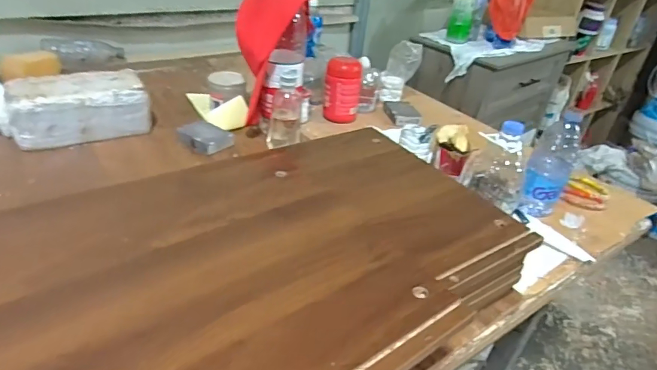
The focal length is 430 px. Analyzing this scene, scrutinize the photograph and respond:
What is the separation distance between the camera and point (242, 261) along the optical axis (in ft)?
1.502

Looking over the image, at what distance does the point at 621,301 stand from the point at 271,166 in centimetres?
198.5

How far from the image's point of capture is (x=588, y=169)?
7.068ft

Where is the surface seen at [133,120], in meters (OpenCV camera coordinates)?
(-0.407, -0.134, 0.906)

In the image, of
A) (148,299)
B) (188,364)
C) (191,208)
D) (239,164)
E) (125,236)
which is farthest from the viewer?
(239,164)

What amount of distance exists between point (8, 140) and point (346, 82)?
71.8 cm

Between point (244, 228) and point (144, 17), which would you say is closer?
point (244, 228)

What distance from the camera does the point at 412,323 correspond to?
40.3cm

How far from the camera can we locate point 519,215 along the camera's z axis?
2.577ft

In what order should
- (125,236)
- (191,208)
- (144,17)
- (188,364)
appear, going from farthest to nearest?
(144,17) → (191,208) → (125,236) → (188,364)

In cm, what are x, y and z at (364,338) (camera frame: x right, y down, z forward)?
(3.1, 13.6, 38.3)

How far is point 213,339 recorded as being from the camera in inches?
14.58

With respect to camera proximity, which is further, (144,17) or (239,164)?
(144,17)

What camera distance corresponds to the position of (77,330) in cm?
36.5

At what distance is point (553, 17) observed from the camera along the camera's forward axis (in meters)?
2.154

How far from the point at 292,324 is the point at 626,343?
1.878 meters

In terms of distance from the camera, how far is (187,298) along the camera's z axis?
16.09 inches

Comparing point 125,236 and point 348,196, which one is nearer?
point 125,236

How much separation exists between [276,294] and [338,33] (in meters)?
1.586

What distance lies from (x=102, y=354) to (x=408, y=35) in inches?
82.97

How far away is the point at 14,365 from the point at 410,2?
2128mm

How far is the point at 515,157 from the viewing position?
0.725 metres

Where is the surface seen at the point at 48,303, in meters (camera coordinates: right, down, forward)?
(-0.250, 0.106, 0.388)
